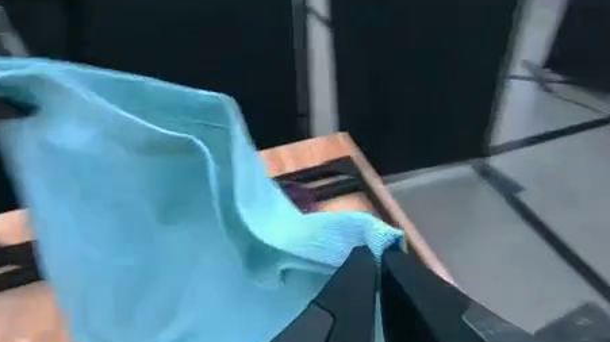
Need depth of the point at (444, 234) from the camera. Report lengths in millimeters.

Roughly 1764 mm.

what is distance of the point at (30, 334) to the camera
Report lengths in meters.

Roughly 0.593 m.

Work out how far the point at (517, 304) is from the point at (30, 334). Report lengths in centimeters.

Roughly 144.5 cm.

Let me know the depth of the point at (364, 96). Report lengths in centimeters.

Roughly 174.7 cm.

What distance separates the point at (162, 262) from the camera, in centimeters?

Roughly 17.5 cm.

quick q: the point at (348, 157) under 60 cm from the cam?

Nope.

